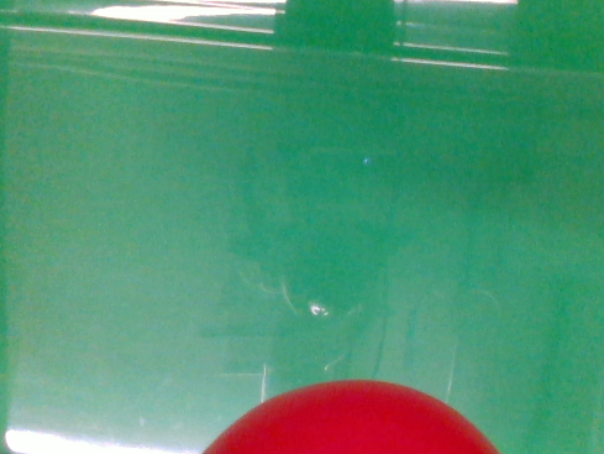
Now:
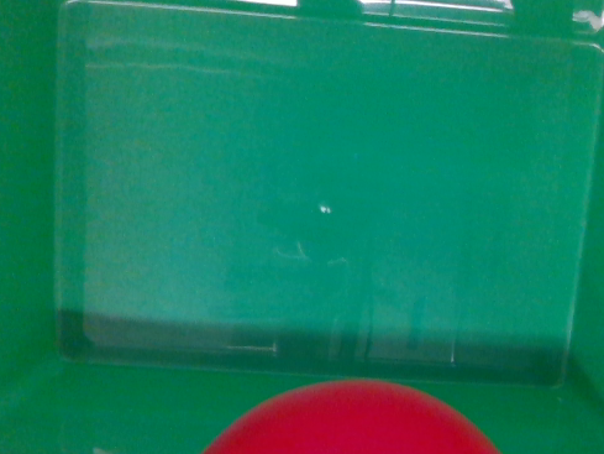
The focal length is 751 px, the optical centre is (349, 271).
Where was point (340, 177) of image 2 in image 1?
[339, 266]
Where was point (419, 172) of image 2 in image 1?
[448, 259]
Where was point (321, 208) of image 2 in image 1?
[313, 308]
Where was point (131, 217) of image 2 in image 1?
[48, 322]
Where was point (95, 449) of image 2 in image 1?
out of view
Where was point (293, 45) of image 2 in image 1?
[273, 86]
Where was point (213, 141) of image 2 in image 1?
[162, 218]
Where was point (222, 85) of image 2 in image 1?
[175, 142]
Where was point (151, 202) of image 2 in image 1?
[76, 301]
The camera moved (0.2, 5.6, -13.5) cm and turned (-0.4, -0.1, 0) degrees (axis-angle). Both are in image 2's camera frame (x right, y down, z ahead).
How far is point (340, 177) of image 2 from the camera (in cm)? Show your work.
In image 1: (339, 266)
Lens distortion: small
Corrected for the turn = (339, 266) rotated by (0.4, 0.1, 0) degrees = (340, 261)
Disparity in y = 261 − 177 = 84 px
Pixels from centre = 261 − 271 = -10 px
Depth = (focal length × move down − pixels from centre × move ahead) / disparity = (751 × 5.6 − (-10) × (-13.5)) / 84 = (4205.6 − 135) / 84 = 4070.6 / 84 = 48.5 cm
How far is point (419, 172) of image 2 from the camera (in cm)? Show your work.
In image 1: (448, 259)
Lens distortion: small
Corrected for the turn = (448, 259) rotated by (0.4, 0.1, 0) degrees = (449, 254)
Disparity in y = 254 − 172 = 82 px
Pixels from centre = 254 − 271 = -17 px
Depth = (focal length × move down − pixels from centre × move ahead) / disparity = (751 × 5.6 − (-17) × (-13.5)) / 82 = (4205.6 − 229.5) / 82 = 3976.1 / 82 = 48.5 cm
